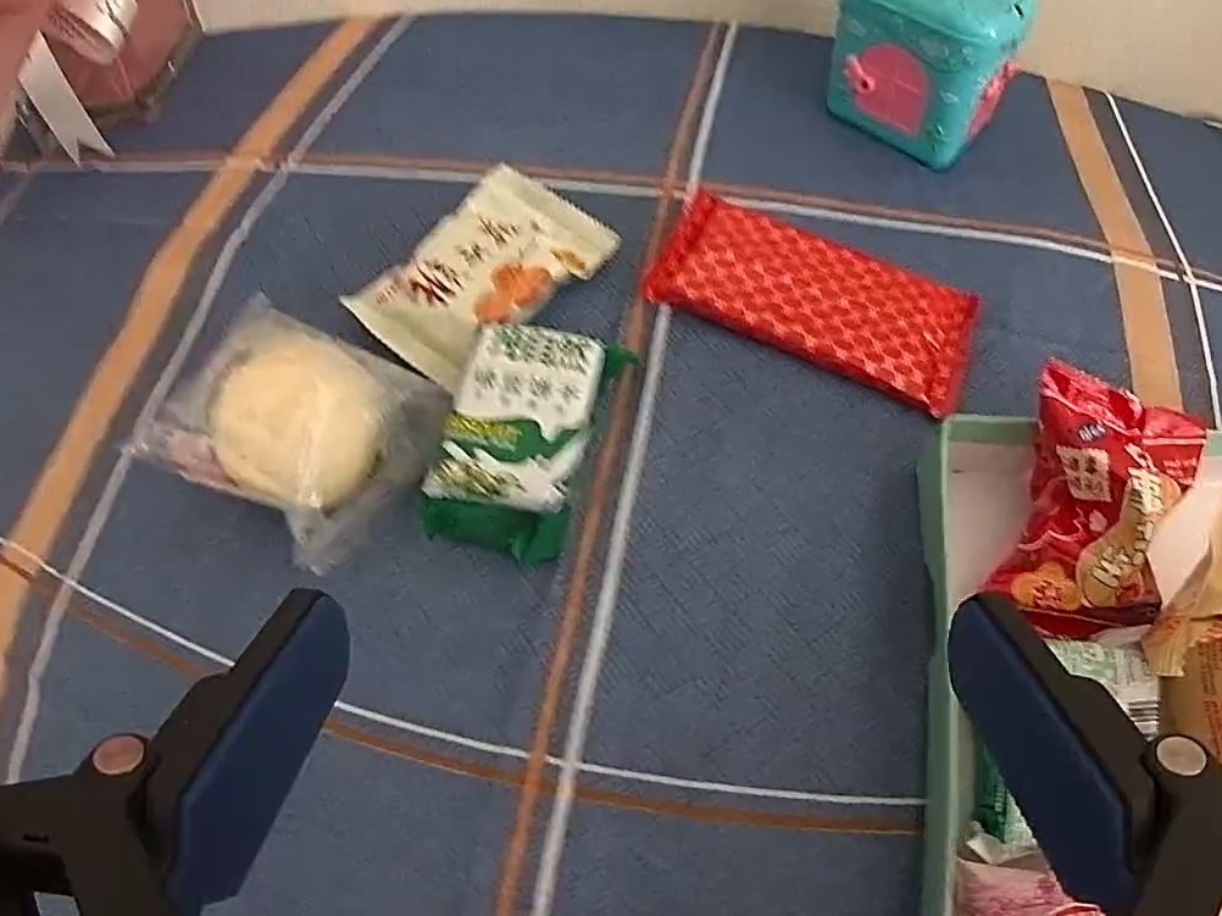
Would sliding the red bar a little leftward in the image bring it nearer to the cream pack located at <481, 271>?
yes
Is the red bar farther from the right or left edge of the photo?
left
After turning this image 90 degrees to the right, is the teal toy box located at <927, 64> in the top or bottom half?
bottom
